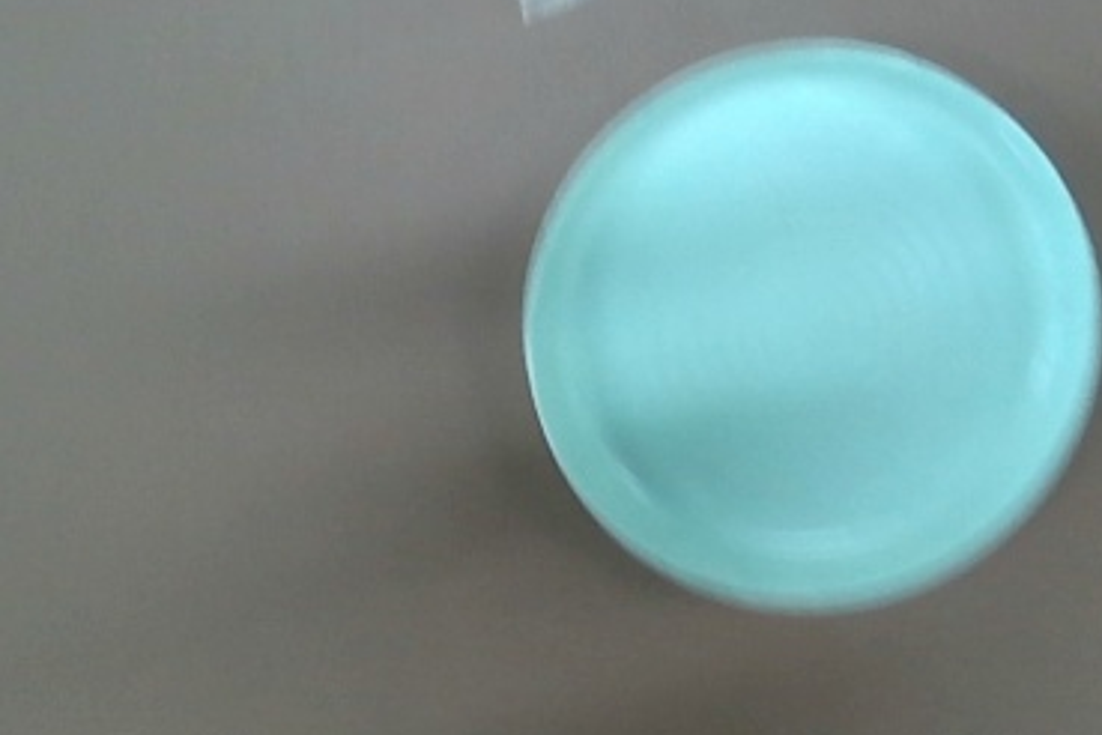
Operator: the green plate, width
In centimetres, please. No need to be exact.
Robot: 18 cm
